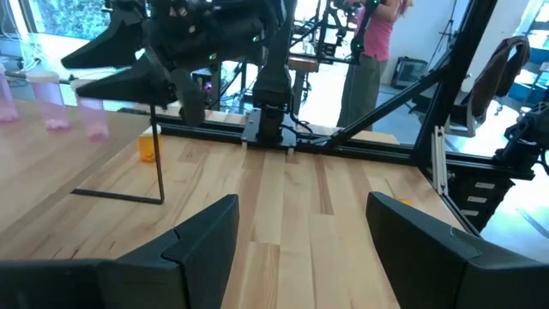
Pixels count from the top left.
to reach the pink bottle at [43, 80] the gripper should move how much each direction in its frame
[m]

left: 0.249, up: 0.033, forward: 0.192

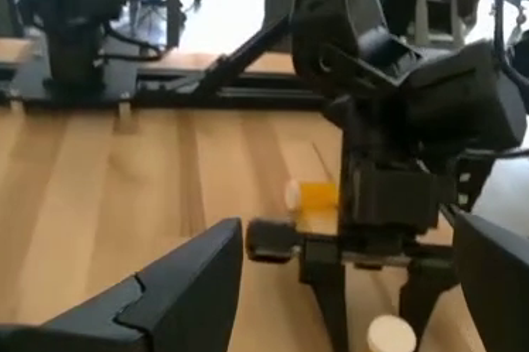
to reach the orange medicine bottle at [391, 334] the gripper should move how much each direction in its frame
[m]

right: 0.037, down: 0.126, forward: 0.111

